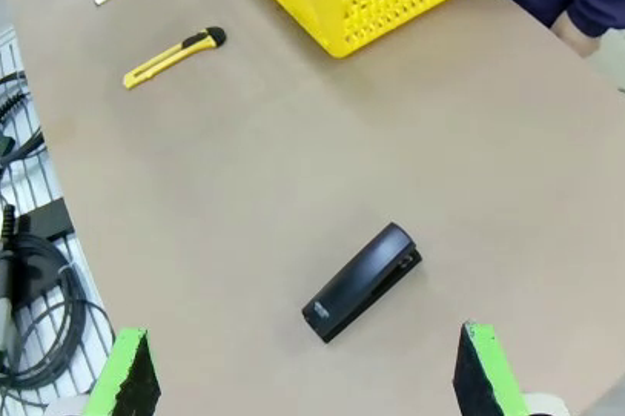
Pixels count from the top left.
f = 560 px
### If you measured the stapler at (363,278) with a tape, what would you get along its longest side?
I'd guess 115 millimeters.

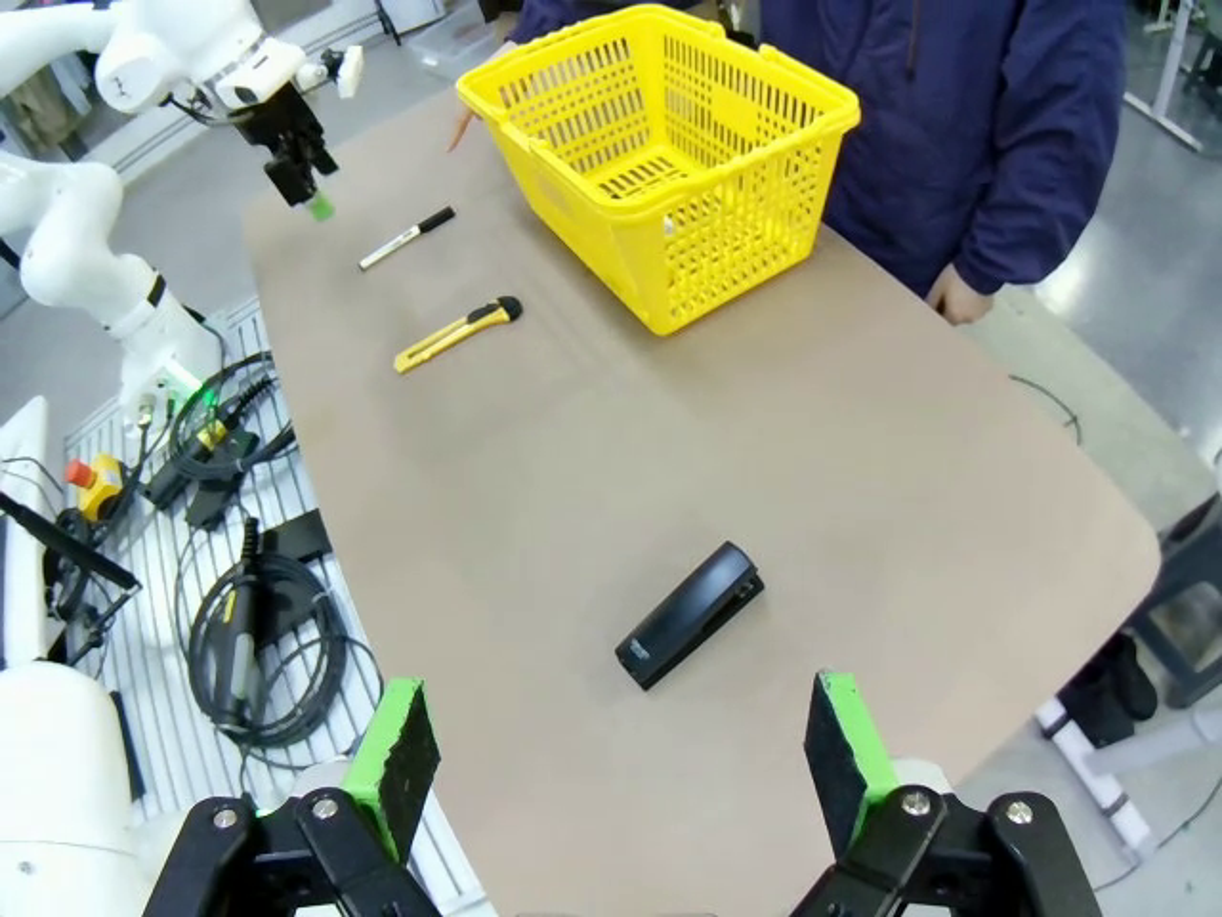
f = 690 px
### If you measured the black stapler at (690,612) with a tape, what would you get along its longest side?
I'd guess 113 millimeters.

